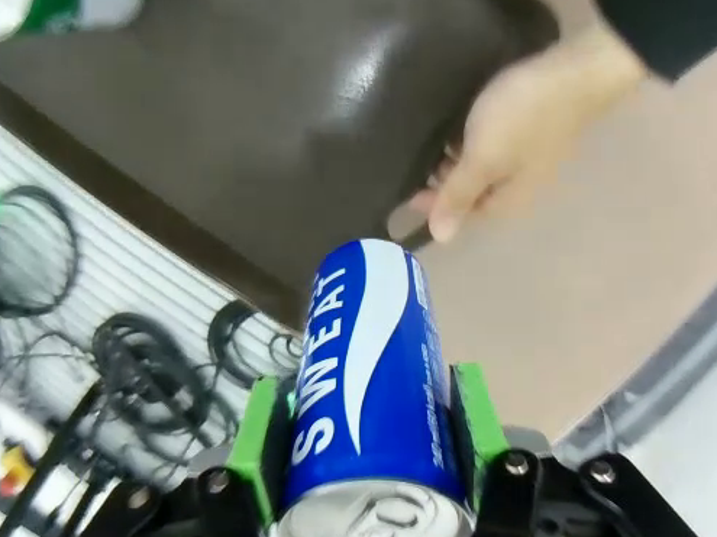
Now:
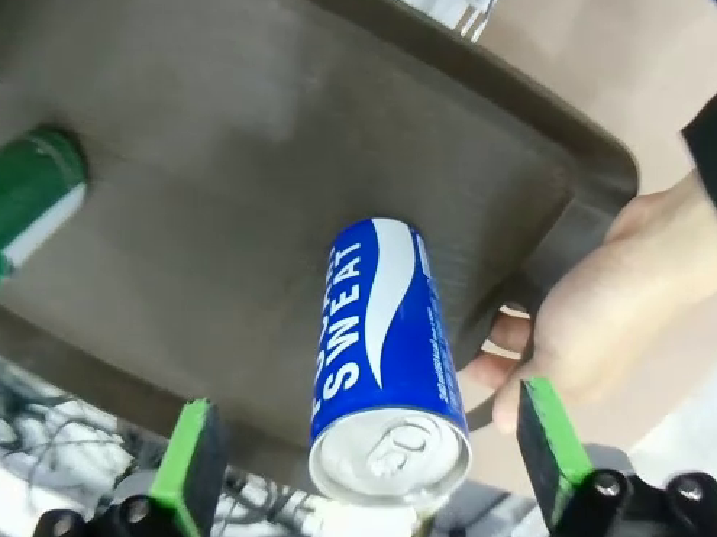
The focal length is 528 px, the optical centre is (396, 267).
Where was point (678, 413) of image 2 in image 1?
[646, 442]
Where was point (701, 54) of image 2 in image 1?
hidden
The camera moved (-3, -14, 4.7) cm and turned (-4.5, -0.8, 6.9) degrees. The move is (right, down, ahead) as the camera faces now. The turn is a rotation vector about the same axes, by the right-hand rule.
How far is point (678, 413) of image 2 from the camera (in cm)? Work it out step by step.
In image 1: (646, 442)
Lens distortion: too large to triangulate
Depth by eye: about 167.9 cm
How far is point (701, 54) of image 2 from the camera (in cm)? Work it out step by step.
In image 1: hidden, so can't triangulate
Depth by eye: about 39.3 cm
